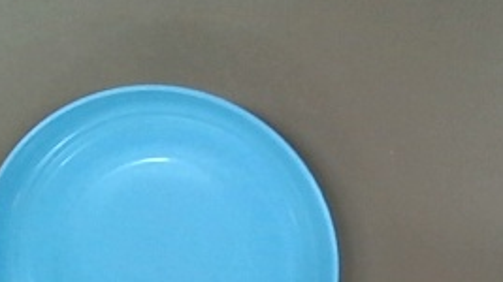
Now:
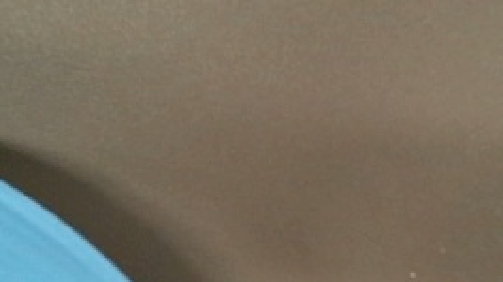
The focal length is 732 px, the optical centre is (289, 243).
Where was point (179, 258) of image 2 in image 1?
[298, 146]
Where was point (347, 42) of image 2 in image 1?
[362, 61]
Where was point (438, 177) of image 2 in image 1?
[398, 112]
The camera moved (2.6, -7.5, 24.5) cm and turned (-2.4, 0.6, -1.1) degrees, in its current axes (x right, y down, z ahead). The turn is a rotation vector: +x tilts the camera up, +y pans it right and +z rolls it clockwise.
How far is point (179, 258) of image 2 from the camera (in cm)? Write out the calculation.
In image 1: (298, 146)
Lens distortion: small
With the camera's turn undone = (298, 146) rotated by (2.4, -0.6, 1.1) degrees = (293, 115)
Shift in y = 115 − 258 = -143 px
Pixels from centre = 115 − 243 = -128 px
Depth = (focal length × move down − pixels from centre × move ahead) ÷ shift = (732 × (-7.5) − (-128) × 24.5) ÷ (-143) = (-5490 − (-3136)) ÷ (-143) = -2354 ÷ (-143) = 16.5 cm
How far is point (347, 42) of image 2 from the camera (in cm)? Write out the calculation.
In image 1: (362, 61)
Lens distortion: small
With the camera's turn undone = (362, 61) rotated by (2.4, -0.6, 1.1) degrees = (359, 30)
Shift in x = 359 − 347 = 12 px
Pixels from centre = 359 − 289 = 70 px
Depth = (focal length × move right − pixels from centre × move ahead) ÷ shift = (732 × 2.6 − 70 × 24.5) ÷ 12 = (1903.2 − 1715) ÷ 12 = 188.2 ÷ 12 = 15.7 cm
